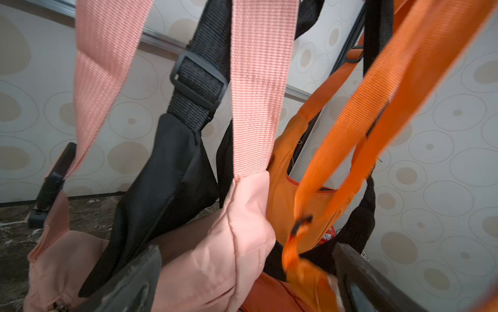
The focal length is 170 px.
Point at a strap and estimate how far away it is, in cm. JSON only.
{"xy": [263, 20], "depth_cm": 9.1}
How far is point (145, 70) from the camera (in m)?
0.440
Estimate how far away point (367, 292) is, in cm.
7.0
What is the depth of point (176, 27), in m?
0.428
